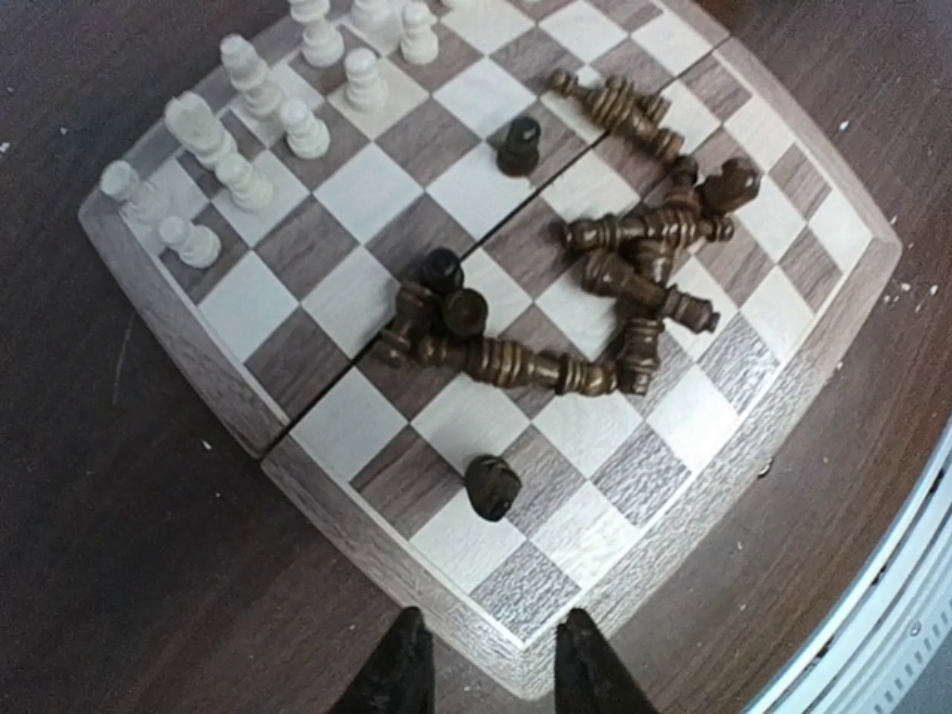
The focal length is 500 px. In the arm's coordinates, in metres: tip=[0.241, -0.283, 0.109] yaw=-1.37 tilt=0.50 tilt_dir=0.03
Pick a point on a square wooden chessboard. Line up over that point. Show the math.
Square wooden chessboard: at (368, 442)
Spot straight below the gripper: (474, 535)
Offset right in the picture ≈ -0.037 m
Offset up in the picture ≈ 0.034 m
Picture right, in the arm's axes = (cos(yaw), sin(yaw)) = (cos(-1.37), sin(-1.37)) = (0.199, -0.980)
Picture up, in the arm's axes = (-sin(yaw), cos(yaw)) = (0.980, 0.199)
Move = offset right × picture right + offset up × picture up = -0.037 × (0.199, -0.980) + 0.034 × (0.980, 0.199) = (0.026, 0.043) m
Target = tip + move = (0.241, -0.283) + (0.026, 0.043) = (0.267, -0.240) m
Length of the move = √(0.026² + 0.043²) = 0.050 m
Lined up already (within 0.02 m)? 0.050 ≥ 0.02, so no
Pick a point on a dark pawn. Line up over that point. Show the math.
Dark pawn: at (516, 159)
Spot straight below the gripper: (474, 535)
Offset right in the picture ≈ 0.014 m
Offset up in the picture ≈ 0.133 m
Picture right, in the arm's axes = (cos(yaw), sin(yaw)) = (cos(-1.37), sin(-1.37)) = (0.199, -0.980)
Picture up, in the arm's axes = (-sin(yaw), cos(yaw)) = (0.980, 0.199)
Move = offset right × picture right + offset up × picture up = 0.014 × (0.199, -0.980) + 0.133 × (0.980, 0.199) = (0.133, 0.013) m
Target = tip + move = (0.241, -0.283) + (0.133, 0.013) = (0.374, -0.270) m
Length of the move = √(0.133² + 0.013²) = 0.134 m
Lined up already (within 0.02 m)? 0.134 ≥ 0.02, so no
